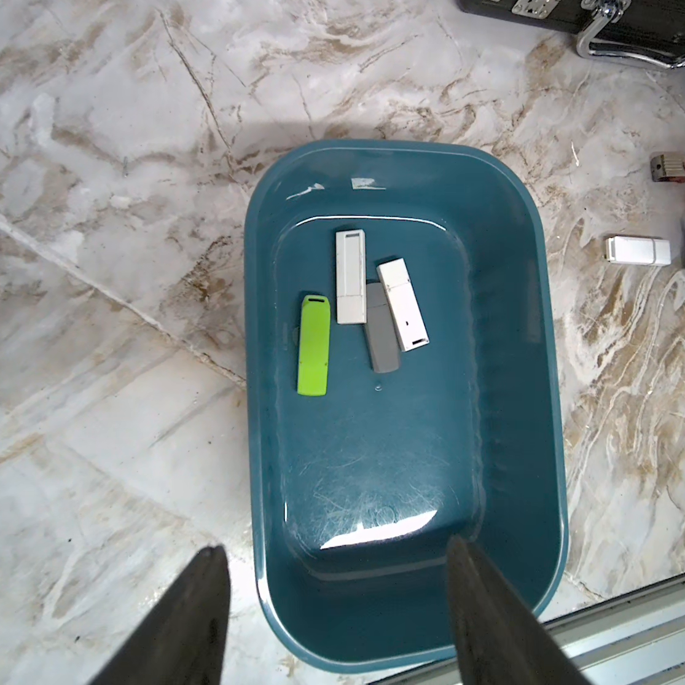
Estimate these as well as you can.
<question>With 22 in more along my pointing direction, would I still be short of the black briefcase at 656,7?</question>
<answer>No.</answer>
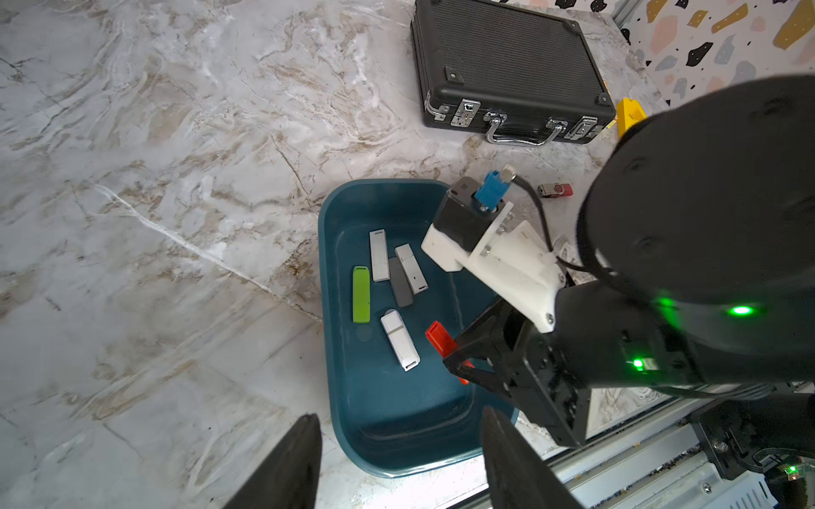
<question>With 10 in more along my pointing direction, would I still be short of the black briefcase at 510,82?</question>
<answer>Yes.</answer>
